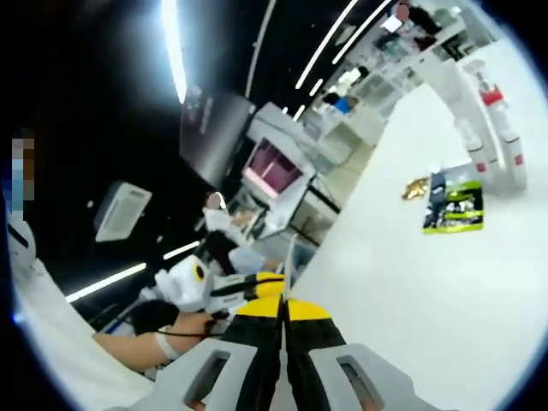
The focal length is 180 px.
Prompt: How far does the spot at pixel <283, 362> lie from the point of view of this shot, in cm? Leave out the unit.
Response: 22.1

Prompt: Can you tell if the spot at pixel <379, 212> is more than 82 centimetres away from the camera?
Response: No

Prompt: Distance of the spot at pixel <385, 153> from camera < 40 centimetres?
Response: No

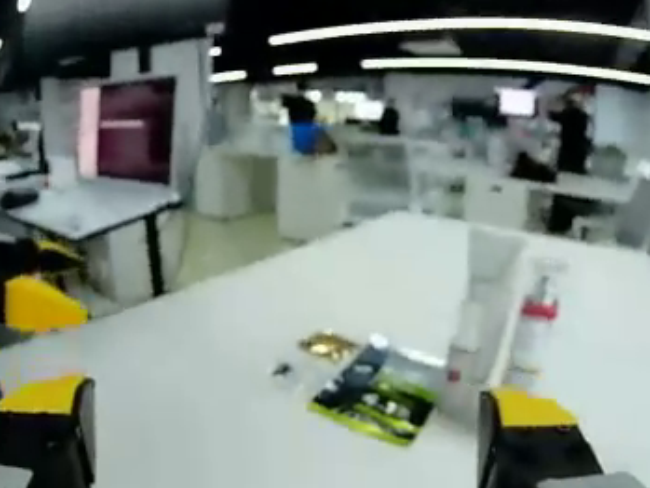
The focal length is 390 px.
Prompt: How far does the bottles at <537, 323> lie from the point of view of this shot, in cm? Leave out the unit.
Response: 31.3

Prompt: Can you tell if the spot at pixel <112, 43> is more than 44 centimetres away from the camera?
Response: Yes

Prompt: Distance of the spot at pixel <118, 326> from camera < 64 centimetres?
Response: Yes

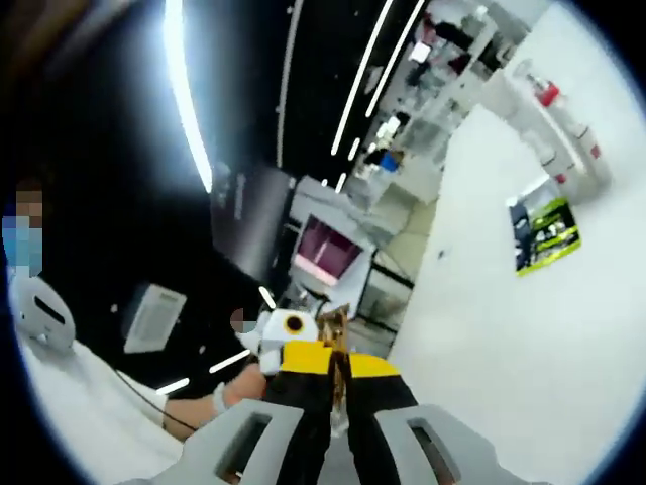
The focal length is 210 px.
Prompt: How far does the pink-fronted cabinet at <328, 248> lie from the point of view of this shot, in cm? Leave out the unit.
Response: 76.2

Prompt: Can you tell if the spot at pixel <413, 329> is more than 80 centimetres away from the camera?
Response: No

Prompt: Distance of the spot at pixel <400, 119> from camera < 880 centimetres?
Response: Yes

